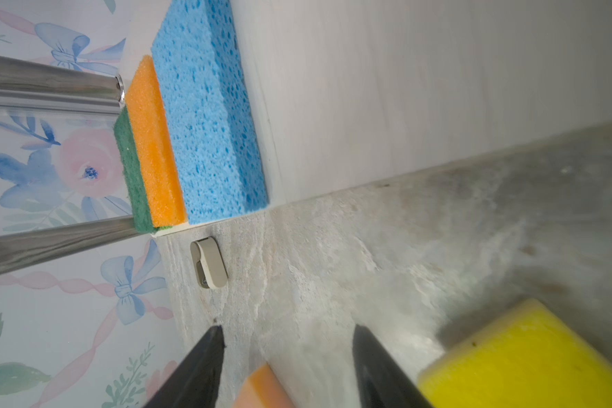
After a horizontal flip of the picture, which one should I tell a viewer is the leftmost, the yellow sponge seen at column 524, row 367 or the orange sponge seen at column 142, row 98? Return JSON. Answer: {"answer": "the yellow sponge"}
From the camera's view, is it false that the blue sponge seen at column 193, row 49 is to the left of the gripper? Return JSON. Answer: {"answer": "no"}
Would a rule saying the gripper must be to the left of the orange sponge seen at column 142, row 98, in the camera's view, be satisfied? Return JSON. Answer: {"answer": "no"}
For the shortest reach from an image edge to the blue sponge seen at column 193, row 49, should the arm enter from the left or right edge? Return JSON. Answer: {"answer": "left"}
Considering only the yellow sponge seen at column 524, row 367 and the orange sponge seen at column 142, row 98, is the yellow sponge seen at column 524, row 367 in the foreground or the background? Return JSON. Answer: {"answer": "the foreground"}
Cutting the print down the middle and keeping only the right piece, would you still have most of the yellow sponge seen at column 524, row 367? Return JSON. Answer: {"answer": "yes"}
